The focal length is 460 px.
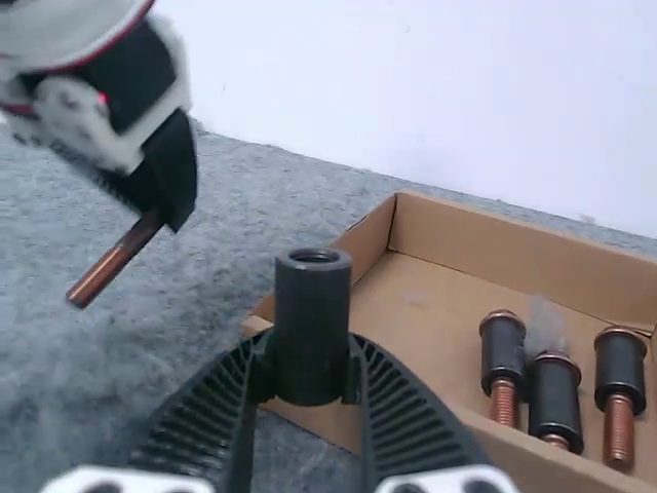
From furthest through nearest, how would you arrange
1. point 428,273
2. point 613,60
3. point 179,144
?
point 613,60 → point 428,273 → point 179,144

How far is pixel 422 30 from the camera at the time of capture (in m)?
0.379

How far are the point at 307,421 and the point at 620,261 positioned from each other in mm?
177

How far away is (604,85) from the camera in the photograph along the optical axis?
1.117 ft

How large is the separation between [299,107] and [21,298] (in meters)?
0.304

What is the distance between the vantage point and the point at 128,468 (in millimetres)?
72

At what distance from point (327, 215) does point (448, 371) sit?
172 millimetres

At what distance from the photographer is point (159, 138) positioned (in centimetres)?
16.1

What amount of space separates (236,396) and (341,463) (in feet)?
0.269

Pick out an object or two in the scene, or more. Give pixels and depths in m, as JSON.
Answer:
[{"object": "sleeve", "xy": [311, 318], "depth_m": 0.108}]

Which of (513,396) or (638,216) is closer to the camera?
(513,396)

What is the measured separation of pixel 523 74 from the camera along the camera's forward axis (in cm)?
36.0

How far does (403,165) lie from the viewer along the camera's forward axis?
1.414 feet

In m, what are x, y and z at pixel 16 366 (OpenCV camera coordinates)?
(-0.129, 0.048, 0.185)

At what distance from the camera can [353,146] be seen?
446mm

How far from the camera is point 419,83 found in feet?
1.301

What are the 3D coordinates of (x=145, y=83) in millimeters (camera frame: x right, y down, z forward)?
(-62, -52, 149)

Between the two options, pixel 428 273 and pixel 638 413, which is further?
pixel 428 273
